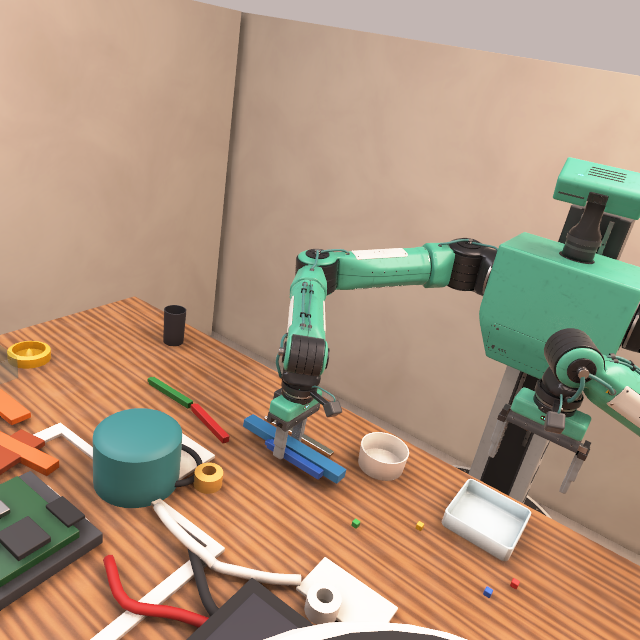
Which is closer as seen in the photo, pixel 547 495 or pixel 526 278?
pixel 526 278

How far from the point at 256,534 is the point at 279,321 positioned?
1.947 metres

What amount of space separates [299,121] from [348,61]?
0.337 meters

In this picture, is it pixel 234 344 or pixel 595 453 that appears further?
pixel 234 344

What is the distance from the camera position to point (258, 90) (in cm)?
256.4

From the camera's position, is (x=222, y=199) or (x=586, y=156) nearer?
(x=586, y=156)

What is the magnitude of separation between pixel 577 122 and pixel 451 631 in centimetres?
165.1

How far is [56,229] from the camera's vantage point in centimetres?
212.1

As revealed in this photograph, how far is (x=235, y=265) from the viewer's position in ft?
9.658

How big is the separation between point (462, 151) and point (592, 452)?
123.8cm

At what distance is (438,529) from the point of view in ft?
3.424

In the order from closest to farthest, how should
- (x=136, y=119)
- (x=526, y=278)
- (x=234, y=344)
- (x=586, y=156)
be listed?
(x=526, y=278)
(x=586, y=156)
(x=136, y=119)
(x=234, y=344)

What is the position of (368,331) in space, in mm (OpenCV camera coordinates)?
(221, 52, 2578)

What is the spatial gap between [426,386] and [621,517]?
88.3 cm

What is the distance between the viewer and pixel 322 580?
89.2 cm

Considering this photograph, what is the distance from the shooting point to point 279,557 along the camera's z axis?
0.928 meters

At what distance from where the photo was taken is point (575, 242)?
4.242 ft

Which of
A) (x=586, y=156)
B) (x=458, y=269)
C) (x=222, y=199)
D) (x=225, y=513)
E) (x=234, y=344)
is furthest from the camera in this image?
(x=234, y=344)

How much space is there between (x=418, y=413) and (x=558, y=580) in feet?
5.126

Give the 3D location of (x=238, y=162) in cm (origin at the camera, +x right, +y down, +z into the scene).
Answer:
(-39.6, -76.4, 274.5)

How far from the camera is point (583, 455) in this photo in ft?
2.832

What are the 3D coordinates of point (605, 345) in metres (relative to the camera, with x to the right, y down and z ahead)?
(0.637, 0.057, 1.261)

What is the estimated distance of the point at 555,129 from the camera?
1.916 meters
